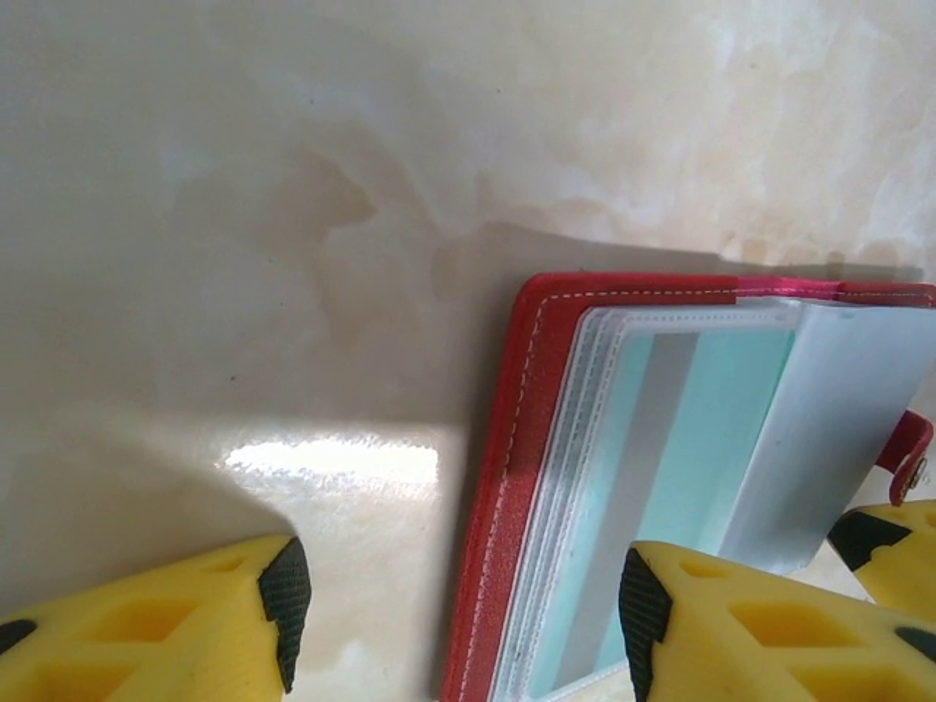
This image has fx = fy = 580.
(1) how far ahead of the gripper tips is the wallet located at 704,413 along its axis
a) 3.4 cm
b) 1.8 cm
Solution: a
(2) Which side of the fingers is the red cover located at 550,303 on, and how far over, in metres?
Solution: 0.014 m to the right
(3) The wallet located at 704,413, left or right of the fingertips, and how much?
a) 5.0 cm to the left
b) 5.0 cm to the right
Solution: b
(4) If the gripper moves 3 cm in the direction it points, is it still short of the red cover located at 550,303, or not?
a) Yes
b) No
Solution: b
